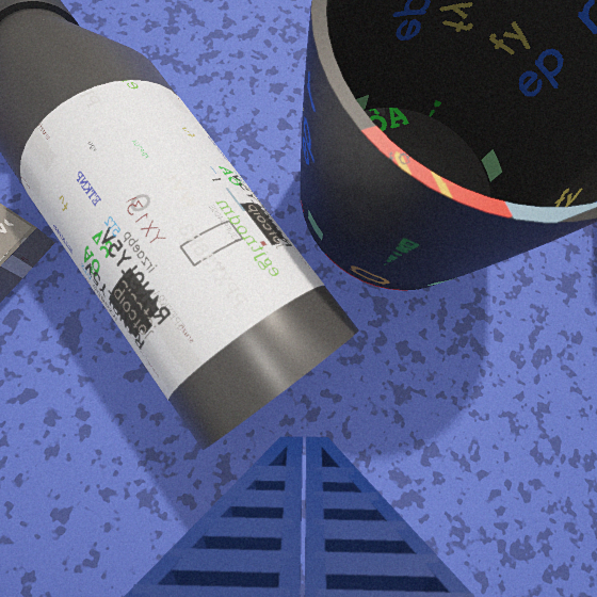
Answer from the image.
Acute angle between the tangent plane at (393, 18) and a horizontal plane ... 85 degrees
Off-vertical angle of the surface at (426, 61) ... 6 degrees
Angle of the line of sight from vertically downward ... 16 degrees
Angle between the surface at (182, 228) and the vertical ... 87 degrees
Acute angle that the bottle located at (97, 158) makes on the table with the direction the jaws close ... 52 degrees
